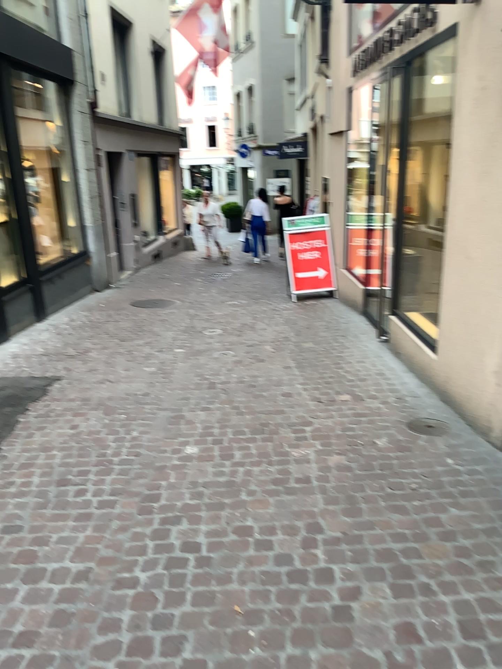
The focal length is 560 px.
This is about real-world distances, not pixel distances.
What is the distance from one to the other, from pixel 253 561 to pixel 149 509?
67 centimetres

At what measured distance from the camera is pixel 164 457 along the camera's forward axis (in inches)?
129

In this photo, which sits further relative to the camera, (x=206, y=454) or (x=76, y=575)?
(x=206, y=454)

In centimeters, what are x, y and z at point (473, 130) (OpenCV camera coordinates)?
(128, -113, 319)

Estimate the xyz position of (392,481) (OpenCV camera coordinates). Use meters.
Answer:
(0.74, 0.80, 2.88)

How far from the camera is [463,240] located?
3398 mm

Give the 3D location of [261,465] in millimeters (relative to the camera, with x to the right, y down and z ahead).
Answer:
(65, 778, 3133)

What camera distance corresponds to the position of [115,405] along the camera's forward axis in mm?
4117

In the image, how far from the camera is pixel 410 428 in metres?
3.51

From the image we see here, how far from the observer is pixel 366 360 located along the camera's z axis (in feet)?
16.0

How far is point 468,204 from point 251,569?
2.40m

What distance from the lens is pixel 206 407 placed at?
4.02 metres

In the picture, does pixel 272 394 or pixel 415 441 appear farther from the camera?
pixel 272 394

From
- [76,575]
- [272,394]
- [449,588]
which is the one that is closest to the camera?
[449,588]

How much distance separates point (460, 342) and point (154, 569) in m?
2.29

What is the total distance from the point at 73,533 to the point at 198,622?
2.78 feet

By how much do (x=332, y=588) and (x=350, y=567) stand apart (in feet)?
0.48

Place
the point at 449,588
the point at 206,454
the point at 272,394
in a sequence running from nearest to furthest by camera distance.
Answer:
the point at 449,588 → the point at 206,454 → the point at 272,394

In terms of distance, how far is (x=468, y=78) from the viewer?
124 inches

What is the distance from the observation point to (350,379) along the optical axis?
14.7ft

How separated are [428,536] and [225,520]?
3.00ft

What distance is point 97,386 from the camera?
4523 millimetres
